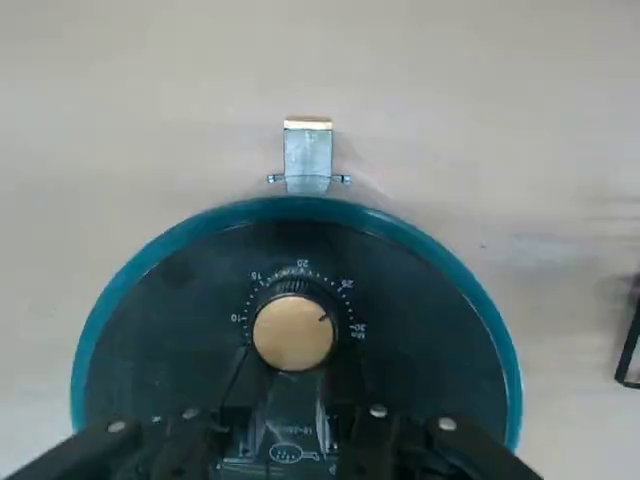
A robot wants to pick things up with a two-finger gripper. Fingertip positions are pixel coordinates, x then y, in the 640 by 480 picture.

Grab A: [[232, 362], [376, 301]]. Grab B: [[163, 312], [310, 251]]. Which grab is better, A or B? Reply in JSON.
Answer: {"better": "A", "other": "slips"}

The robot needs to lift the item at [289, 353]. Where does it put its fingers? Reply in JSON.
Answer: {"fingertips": [[228, 306], [362, 332]]}

